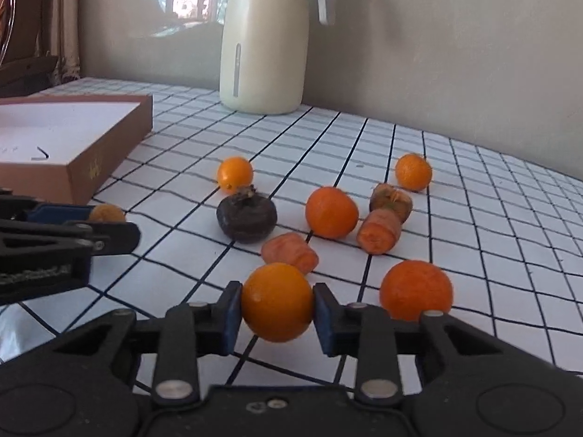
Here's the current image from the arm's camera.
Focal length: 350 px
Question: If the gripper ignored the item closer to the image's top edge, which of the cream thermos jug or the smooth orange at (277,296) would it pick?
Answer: the smooth orange

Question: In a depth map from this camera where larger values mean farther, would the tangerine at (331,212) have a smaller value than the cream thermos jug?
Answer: yes

